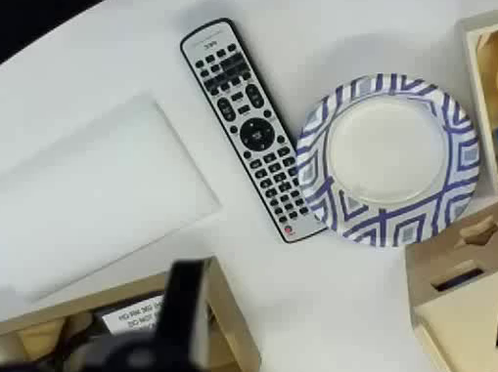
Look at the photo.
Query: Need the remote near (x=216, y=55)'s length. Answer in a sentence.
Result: The longest side of the remote near (x=216, y=55) is approximately 20.4 cm.
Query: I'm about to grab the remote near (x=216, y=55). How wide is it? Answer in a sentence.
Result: The breadth of the remote near (x=216, y=55) is about 4.6 cm.
